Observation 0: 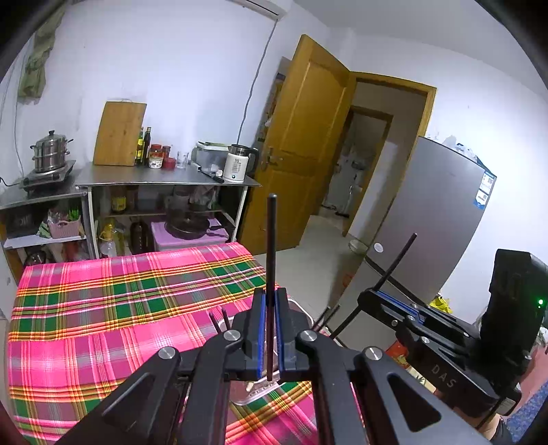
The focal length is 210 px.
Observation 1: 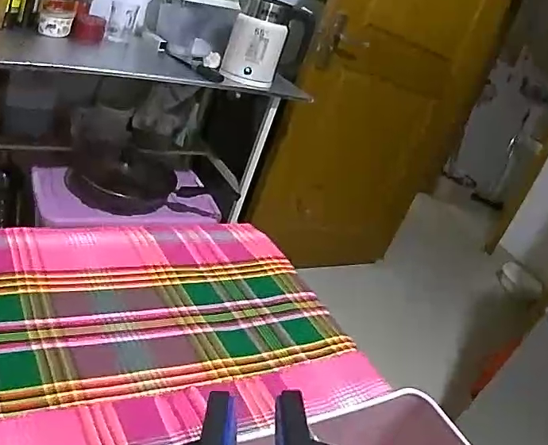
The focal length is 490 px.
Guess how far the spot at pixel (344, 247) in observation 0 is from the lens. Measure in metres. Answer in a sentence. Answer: Looking through the camera, the spot at pixel (344, 247) in observation 0 is about 2.81 metres away.
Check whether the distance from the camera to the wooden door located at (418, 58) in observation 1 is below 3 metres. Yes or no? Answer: Yes
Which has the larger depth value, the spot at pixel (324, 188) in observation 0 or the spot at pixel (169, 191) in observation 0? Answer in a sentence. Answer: Comparing the spot at pixel (169, 191) in observation 0 and the spot at pixel (324, 188) in observation 0, the more distant object is the spot at pixel (324, 188) in observation 0.
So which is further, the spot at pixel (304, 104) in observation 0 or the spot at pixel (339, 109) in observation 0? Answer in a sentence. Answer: Between the spot at pixel (304, 104) in observation 0 and the spot at pixel (339, 109) in observation 0, the more distant from the lens is the spot at pixel (339, 109) in observation 0.
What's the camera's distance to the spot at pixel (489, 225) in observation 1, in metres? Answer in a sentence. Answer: The spot at pixel (489, 225) in observation 1 lies at roughly 3.48 metres from the camera.
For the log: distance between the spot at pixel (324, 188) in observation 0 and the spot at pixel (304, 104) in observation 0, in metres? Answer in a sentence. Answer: Taking depth into account, the spot at pixel (324, 188) in observation 0 and the spot at pixel (304, 104) in observation 0 are 2.18 metres apart.
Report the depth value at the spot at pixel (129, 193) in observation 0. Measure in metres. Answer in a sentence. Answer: The distance from the camera to the spot at pixel (129, 193) in observation 0 is 1.19 metres.
